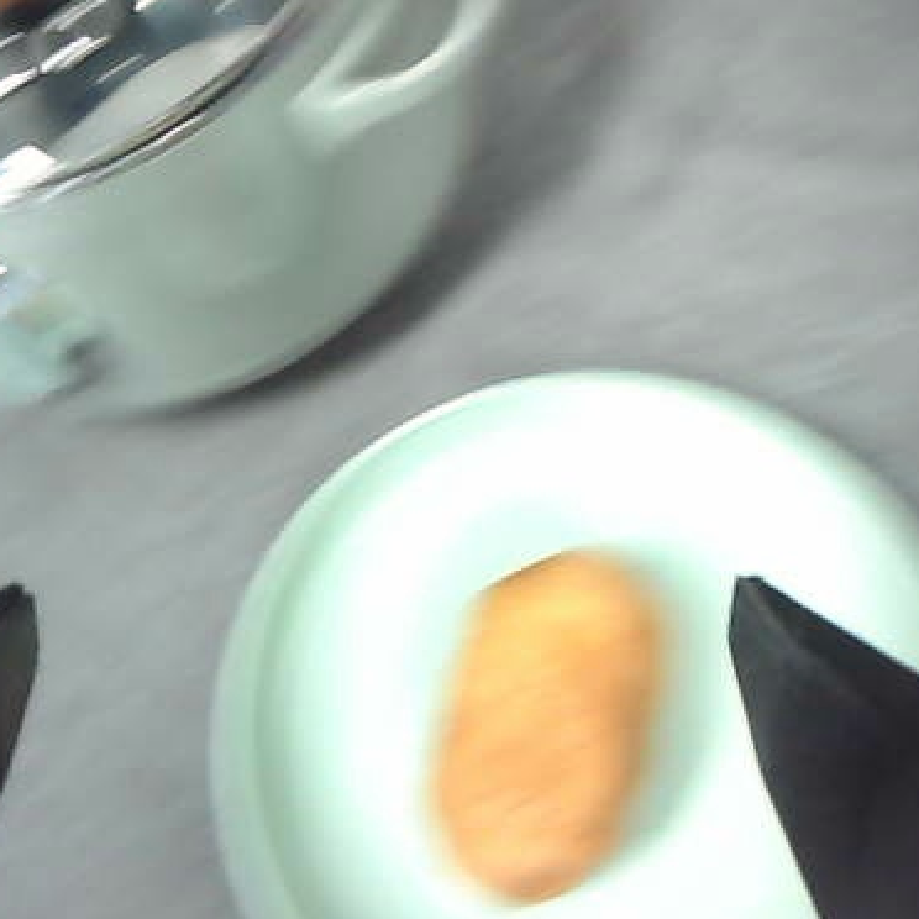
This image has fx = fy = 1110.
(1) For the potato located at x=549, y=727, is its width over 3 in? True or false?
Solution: false
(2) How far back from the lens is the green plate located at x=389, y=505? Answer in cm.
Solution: 35.4 cm
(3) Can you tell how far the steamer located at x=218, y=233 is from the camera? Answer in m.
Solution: 0.317 m
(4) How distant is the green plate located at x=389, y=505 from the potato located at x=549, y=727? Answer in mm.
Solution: 100 mm
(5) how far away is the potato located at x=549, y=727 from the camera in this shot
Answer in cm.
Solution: 27.2 cm
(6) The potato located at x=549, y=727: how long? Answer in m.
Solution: 0.087 m
